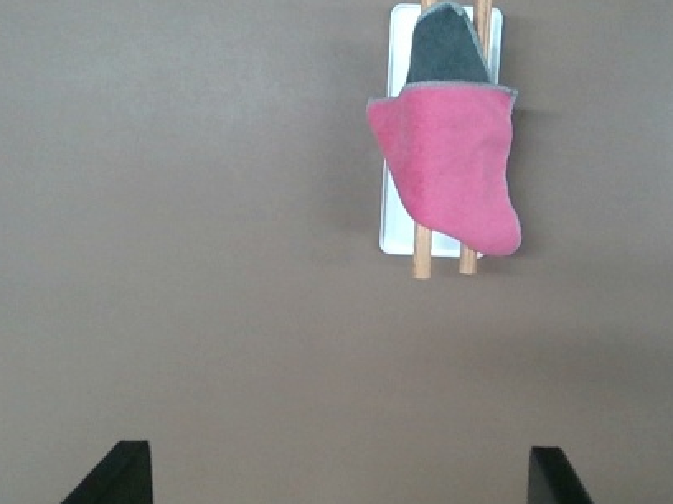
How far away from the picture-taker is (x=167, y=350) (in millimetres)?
687

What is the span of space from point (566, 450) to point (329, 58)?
46.7 cm

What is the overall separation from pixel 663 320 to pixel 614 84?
24.0 cm

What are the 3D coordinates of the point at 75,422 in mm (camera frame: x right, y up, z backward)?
(-281, -184, -711)

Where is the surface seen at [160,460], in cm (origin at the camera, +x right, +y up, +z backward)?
(-18.8, -22.5, -70.6)

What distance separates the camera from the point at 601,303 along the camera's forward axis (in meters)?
0.625

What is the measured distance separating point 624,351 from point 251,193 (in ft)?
1.346

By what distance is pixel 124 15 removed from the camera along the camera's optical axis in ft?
2.104

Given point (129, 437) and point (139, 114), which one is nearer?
point (139, 114)

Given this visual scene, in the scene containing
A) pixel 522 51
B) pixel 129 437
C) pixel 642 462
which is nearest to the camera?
pixel 522 51

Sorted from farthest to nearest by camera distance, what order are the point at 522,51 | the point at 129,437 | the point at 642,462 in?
the point at 129,437, the point at 642,462, the point at 522,51

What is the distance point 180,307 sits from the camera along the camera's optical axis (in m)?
0.678

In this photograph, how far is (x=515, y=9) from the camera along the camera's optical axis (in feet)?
1.955

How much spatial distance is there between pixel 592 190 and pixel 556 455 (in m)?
0.519

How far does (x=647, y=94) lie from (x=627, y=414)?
323 mm

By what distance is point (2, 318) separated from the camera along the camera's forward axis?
0.703 meters

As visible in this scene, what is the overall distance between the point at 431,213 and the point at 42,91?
0.426 m

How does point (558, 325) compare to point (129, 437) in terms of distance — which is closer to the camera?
point (558, 325)

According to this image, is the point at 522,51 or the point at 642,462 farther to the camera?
the point at 642,462

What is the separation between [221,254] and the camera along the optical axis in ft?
2.183

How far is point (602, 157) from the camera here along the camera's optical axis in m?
0.606

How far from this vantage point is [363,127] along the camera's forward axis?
2.065ft

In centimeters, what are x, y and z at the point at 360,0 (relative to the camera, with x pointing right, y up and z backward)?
(2.4, 24.3, -61.2)
